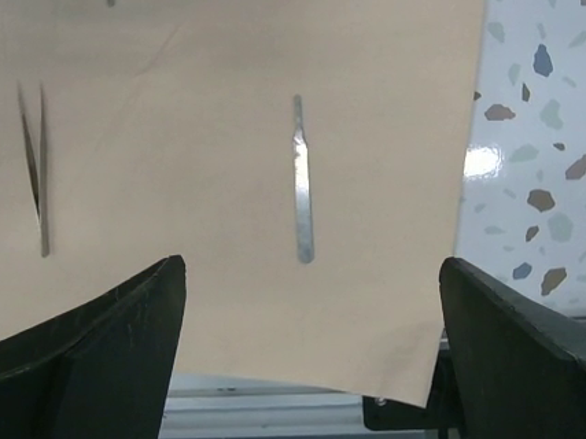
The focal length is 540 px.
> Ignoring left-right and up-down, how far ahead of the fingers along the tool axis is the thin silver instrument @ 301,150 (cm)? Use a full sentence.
The gripper's remaining advance to be level with the thin silver instrument @ 301,150 is 19.5 centimeters.
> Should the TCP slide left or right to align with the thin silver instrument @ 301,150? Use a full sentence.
Horizontally, the thin silver instrument @ 301,150 is offset from the gripper to the left.
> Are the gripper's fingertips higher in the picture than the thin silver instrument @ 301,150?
No.
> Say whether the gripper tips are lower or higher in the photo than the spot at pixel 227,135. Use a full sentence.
In the photo, the gripper tips appear lower than the spot at pixel 227,135.
